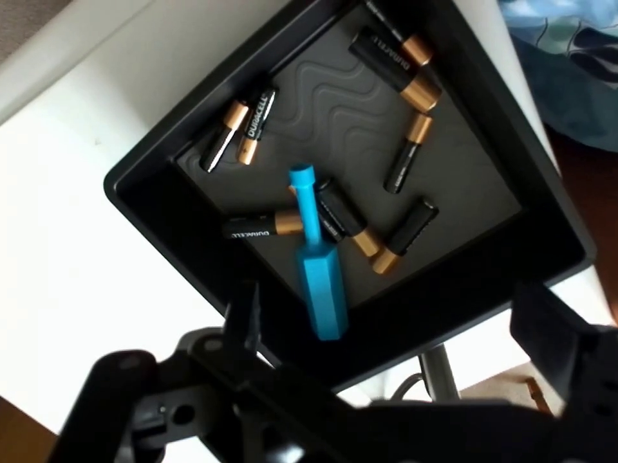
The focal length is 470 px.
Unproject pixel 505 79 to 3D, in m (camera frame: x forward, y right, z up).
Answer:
(0.250, 0.103, 0.080)

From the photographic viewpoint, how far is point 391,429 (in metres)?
0.079

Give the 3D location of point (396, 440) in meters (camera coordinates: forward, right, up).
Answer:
(0.076, 0.014, -0.034)

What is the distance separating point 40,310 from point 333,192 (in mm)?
236

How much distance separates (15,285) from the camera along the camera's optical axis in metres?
0.324

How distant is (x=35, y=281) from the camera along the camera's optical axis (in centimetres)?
32.1

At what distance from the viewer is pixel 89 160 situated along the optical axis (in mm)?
271

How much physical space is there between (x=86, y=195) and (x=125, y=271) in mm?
59

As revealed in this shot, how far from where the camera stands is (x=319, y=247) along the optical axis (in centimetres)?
26.1

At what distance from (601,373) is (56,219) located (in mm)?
295

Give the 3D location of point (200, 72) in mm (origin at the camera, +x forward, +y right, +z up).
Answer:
(244, -56, 82)

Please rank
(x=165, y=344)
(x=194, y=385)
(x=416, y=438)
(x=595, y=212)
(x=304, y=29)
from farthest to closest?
(x=595, y=212) → (x=165, y=344) → (x=304, y=29) → (x=194, y=385) → (x=416, y=438)

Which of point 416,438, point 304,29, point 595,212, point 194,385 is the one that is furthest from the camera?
point 595,212

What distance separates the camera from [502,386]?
4.639ft

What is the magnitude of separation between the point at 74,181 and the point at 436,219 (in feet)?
0.699

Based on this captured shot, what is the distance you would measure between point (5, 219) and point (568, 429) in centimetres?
32.1

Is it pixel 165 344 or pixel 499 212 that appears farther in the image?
pixel 165 344

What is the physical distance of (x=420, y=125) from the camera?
236 mm

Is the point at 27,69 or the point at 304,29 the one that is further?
the point at 27,69

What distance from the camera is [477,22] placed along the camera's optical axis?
235 millimetres

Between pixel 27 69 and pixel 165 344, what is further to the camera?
pixel 165 344

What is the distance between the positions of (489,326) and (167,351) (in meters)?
0.237

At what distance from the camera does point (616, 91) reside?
354 millimetres
